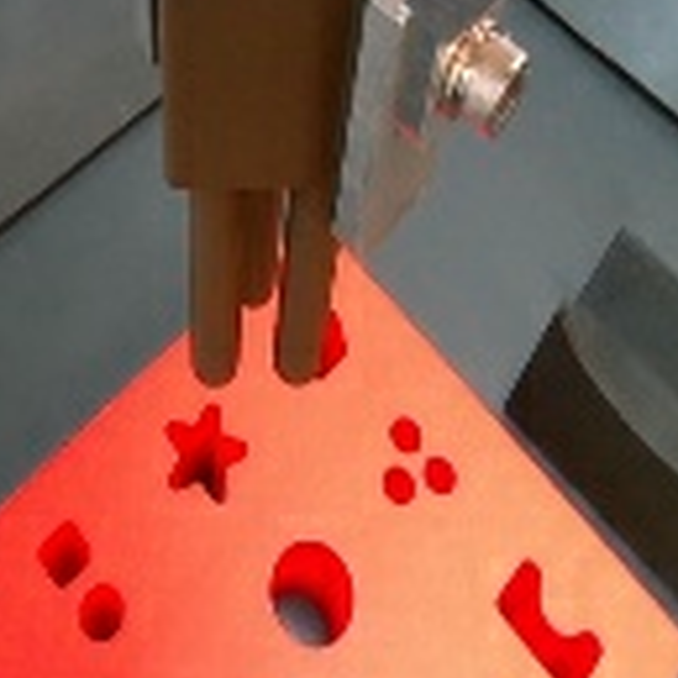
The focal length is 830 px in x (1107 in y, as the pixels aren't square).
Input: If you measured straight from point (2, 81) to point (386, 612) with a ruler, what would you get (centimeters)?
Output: 29.2
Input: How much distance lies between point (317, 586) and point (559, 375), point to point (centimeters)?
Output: 14.3
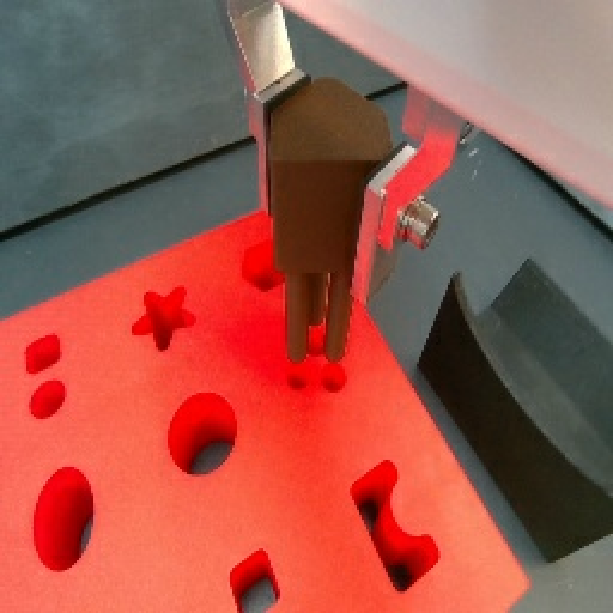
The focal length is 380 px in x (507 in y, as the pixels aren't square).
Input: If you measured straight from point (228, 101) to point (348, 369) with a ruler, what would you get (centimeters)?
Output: 26.9
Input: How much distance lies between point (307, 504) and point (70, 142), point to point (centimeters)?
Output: 31.4
